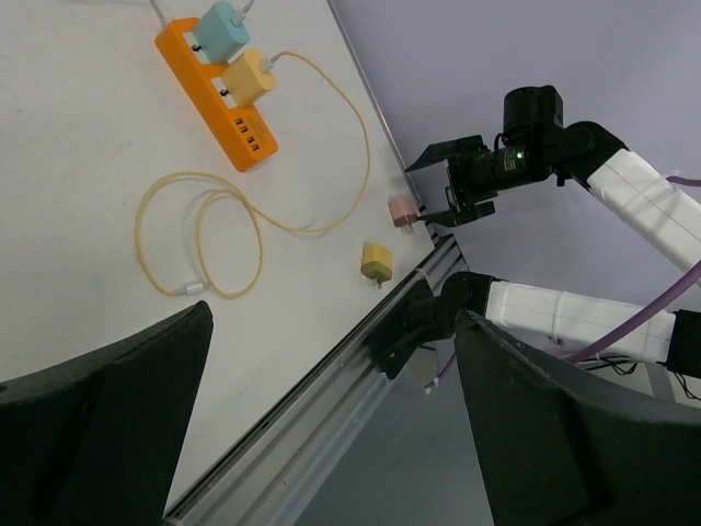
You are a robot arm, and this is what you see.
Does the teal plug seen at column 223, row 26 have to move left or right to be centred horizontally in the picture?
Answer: Right
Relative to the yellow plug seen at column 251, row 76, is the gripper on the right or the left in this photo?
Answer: Right
